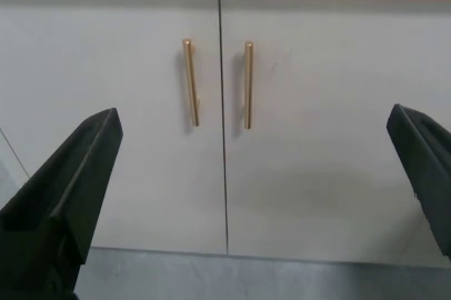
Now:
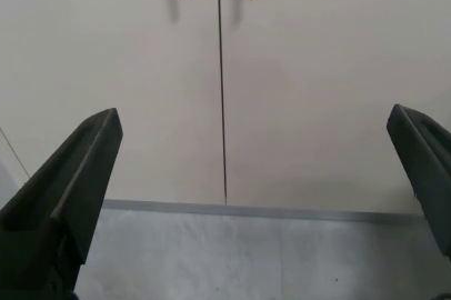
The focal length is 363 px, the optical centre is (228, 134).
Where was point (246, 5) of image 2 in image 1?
[243, 129]
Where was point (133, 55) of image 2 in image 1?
[155, 154]
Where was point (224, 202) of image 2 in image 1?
[226, 251]
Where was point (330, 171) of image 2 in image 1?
[314, 232]
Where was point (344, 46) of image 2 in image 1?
[321, 152]
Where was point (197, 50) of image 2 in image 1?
[205, 153]
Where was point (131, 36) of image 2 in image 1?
[154, 143]
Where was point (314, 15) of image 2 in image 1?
[297, 134]
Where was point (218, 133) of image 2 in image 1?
[221, 205]
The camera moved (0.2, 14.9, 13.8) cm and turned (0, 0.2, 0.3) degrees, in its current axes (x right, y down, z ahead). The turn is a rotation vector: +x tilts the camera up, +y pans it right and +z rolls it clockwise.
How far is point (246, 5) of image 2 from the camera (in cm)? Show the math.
Match in image 1: (243, 129)
Lens distortion: small
Corrected for the turn = (243, 129) rotated by (0, -0.2, -0.3) degrees = (242, 129)
Disparity in y = 129 − 5 = 124 px
Pixels from centre = 129 − 134 = -5 px
Depth = (focal length × move down − pixels from centre × move ahead) ÷ disparity = (363 × 14.9 − (-5) × 13.8) ÷ 124 = (5408.7 − (-69)) ÷ 124 = 5477.7 ÷ 124 = 44.2 cm
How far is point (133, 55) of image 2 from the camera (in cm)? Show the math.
Match in image 1: (155, 154)
Lens distortion: small
Corrected for the turn = (155, 154) rotated by (0, -0.2, -0.3) degrees = (154, 154)
Disparity in y = 154 − 55 = 99 px
Pixels from centre = 154 − 134 = 20 px
Depth = (focal length × move down − pixels from centre × move ahead) ÷ disparity = (363 × 14.9 − 20 × 13.8) ÷ 99 = (5408.7 − 276) ÷ 99 = 5132.7 ÷ 99 = 51.8 cm
